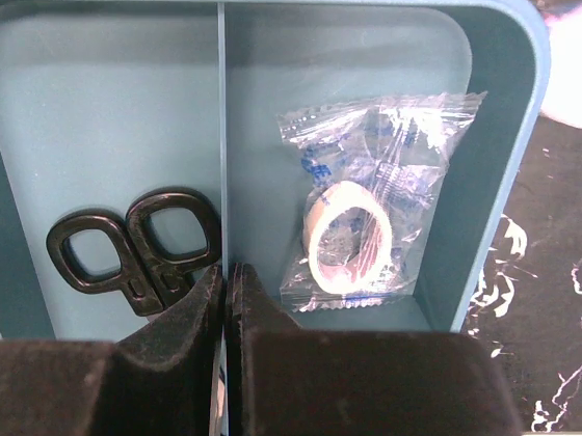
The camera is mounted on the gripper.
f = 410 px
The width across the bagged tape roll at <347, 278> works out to 0.032 m.
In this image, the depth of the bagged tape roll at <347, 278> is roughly 0.152 m.
